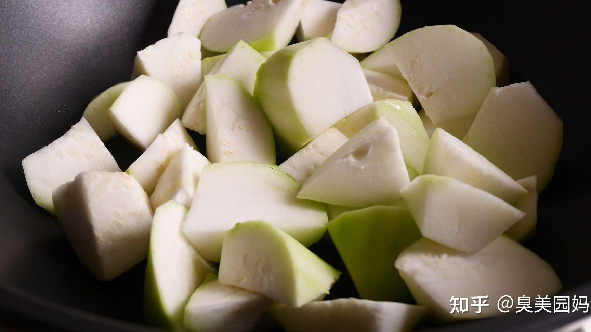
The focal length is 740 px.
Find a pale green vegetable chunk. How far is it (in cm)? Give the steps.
Position in the image: (474, 276)
Edge pixels: (402, 276), (557, 276)
Span in pixels = 557 − 402 = 155 px
Actual span ≈ 5.5 cm
Depth = focal length × actual span ÷ span in pixels = 740 × 5.5 ÷ 155 = 26.3 cm
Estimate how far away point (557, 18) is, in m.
0.350
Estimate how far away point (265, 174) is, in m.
0.295
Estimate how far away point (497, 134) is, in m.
0.316
